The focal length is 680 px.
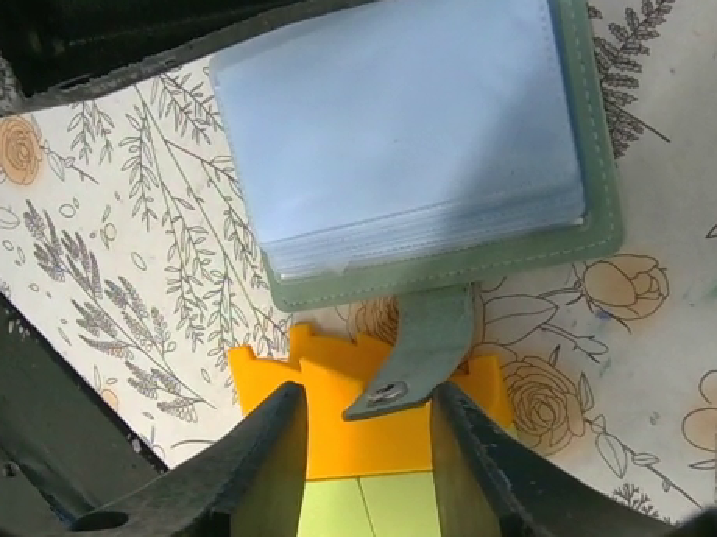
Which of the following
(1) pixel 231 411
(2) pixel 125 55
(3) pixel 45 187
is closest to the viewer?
(2) pixel 125 55

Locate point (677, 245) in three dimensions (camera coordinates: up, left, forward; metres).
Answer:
(0.005, -0.072, 0.152)

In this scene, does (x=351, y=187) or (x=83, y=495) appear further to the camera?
(x=83, y=495)

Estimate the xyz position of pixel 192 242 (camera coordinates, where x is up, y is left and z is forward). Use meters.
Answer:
(0.008, 0.055, 0.225)

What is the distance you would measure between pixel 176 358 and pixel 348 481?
0.097 m

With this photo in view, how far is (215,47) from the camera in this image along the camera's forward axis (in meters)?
0.129

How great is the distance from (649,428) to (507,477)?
88 millimetres

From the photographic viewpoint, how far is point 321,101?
6.95 inches

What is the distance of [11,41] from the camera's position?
0.111 m

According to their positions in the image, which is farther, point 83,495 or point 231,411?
point 83,495

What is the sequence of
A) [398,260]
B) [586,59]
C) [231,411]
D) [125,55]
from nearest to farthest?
[125,55]
[586,59]
[398,260]
[231,411]

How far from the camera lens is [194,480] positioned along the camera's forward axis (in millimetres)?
89

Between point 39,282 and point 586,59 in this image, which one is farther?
point 39,282

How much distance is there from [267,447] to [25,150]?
0.209 meters

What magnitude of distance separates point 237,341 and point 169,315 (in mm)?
31

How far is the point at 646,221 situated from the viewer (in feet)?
0.506

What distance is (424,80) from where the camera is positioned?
164 millimetres

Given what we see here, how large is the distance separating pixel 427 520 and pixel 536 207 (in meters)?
0.079

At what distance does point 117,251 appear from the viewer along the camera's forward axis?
24.4 cm

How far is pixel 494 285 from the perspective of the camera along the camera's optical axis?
175mm

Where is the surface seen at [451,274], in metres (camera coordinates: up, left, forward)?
(-0.002, -0.024, 0.173)

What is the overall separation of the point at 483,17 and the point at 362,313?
8.5 cm

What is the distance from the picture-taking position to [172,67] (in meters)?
0.126
